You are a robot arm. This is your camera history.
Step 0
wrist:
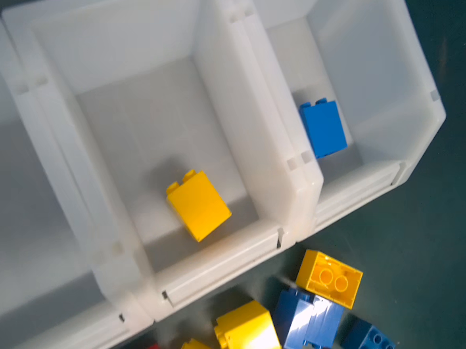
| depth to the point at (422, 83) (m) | 0.201 |
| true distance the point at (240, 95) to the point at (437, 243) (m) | 0.266 |
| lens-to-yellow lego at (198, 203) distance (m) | 0.193 |
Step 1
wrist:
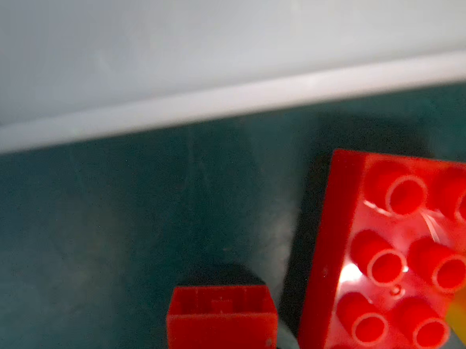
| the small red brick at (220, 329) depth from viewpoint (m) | 0.071 |
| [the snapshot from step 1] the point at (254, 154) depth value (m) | 0.081 |
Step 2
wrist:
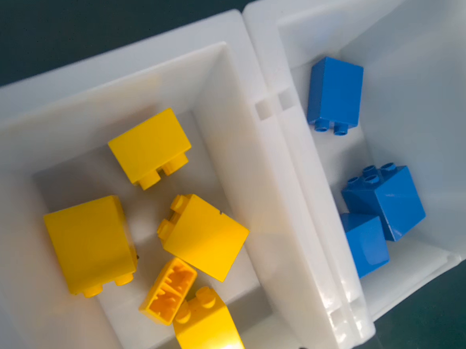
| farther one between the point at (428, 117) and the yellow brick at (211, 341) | point at (428, 117) |
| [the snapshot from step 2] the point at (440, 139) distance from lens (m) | 0.165 |
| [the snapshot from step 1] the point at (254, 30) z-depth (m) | 0.067 |
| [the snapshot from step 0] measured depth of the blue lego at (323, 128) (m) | 0.226 |
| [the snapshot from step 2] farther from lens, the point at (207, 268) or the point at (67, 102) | point at (207, 268) |
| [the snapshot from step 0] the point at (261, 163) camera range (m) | 0.193 |
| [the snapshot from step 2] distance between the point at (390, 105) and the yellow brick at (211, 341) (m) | 0.180 |
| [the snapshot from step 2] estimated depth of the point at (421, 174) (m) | 0.182 |
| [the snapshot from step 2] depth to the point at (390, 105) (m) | 0.186 |
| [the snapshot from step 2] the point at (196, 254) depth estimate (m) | 0.142 |
